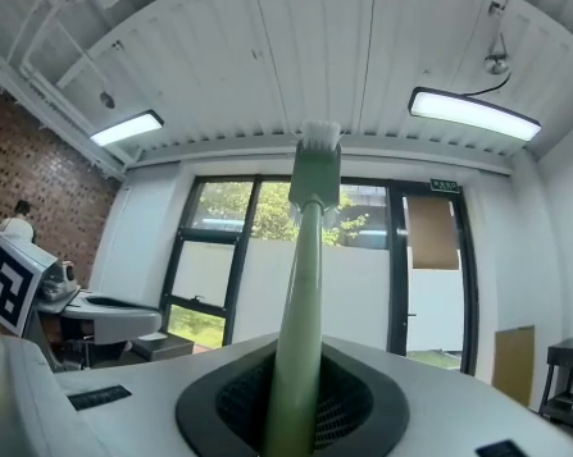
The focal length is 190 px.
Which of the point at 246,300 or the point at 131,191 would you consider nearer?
the point at 246,300

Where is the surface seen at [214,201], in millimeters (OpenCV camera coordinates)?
(-1103, -414, 2926)

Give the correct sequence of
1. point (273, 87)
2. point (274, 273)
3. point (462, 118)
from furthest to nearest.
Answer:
point (274, 273), point (273, 87), point (462, 118)

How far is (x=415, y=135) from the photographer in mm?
2027

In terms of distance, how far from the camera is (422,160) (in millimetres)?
2097

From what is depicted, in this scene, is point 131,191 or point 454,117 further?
point 131,191

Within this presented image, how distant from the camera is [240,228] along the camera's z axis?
8.750 feet

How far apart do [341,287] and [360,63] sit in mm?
2322

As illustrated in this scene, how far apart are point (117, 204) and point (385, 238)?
4.437 metres

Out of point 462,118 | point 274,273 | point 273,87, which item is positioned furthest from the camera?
point 274,273

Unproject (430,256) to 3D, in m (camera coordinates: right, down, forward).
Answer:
(1.759, 0.344, 2.057)

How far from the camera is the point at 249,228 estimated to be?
2622 mm

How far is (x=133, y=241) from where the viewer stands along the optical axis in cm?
259.1

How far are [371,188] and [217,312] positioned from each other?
259.7cm

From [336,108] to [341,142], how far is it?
1.415ft

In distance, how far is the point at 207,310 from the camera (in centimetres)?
231.6

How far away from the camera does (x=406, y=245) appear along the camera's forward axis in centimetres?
215.9

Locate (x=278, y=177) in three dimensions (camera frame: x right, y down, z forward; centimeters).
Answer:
(-11.6, -74.9, 281.7)

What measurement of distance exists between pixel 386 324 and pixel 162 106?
383.8cm

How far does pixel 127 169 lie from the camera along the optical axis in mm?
3189

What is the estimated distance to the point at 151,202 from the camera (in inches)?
108.82

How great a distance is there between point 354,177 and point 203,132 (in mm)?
2240
